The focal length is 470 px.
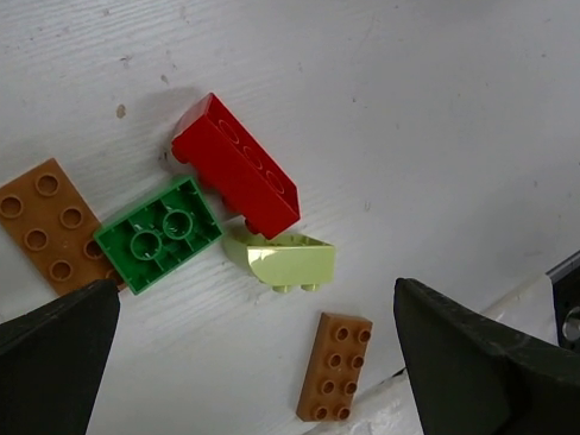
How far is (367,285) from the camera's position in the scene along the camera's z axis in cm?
28.3

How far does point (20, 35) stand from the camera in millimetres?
182

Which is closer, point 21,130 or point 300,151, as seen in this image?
point 21,130

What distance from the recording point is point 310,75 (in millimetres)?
245

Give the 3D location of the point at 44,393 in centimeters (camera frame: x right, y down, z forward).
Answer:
(-5.6, 4.0, 10.1)

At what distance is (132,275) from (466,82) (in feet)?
0.759

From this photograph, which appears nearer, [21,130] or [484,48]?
[21,130]

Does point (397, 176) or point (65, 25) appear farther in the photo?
point (397, 176)

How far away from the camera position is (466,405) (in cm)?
9.5

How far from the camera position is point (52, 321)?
0.348 feet

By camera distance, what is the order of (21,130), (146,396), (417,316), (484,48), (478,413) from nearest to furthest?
(478,413)
(417,316)
(21,130)
(146,396)
(484,48)

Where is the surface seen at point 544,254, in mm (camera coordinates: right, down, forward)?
(195, 29, 361)

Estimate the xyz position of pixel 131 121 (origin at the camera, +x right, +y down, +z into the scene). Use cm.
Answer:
(-7.1, -4.2, 20.6)

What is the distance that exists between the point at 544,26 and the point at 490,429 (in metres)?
0.321

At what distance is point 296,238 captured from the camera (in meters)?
0.250

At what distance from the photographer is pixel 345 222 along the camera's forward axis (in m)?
0.268

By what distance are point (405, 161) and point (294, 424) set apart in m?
0.171

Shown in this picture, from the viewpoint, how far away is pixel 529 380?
0.072m

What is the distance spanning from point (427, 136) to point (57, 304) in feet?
0.769

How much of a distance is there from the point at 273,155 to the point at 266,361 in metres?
0.114

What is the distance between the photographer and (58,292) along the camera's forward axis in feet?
0.630

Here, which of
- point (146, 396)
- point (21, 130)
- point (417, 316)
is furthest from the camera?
point (146, 396)

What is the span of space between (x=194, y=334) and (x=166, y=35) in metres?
0.143
